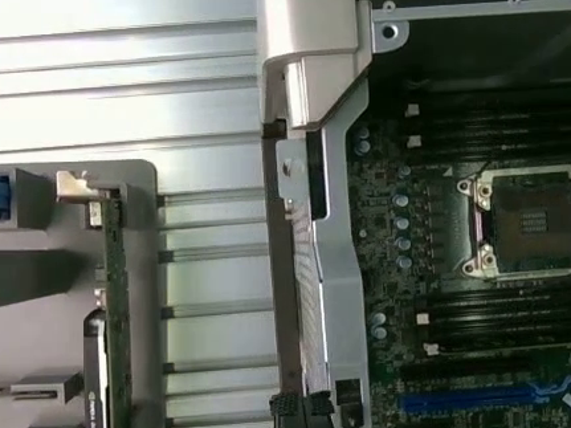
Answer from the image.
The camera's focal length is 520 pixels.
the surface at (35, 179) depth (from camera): 35 cm
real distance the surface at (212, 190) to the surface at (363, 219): 11 cm
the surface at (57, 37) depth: 38 cm
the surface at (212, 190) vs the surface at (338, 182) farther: The surface at (212, 190)
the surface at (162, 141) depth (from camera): 37 cm
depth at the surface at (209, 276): 37 cm
